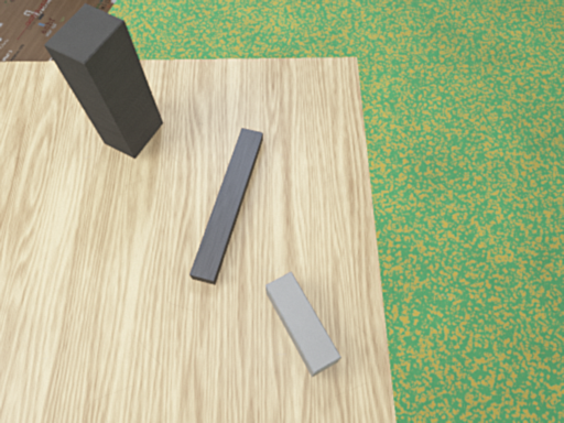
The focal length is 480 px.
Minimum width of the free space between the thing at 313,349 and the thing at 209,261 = 4 cm
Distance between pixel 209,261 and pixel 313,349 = 10 cm
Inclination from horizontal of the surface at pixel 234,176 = 0 degrees
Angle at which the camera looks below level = 65 degrees
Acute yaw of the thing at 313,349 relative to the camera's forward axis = 29 degrees
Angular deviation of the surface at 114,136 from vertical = 0 degrees
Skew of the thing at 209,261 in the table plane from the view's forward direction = 15 degrees
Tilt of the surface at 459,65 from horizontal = 0 degrees
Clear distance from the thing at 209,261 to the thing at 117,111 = 7 cm
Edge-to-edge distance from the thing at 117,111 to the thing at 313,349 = 16 cm
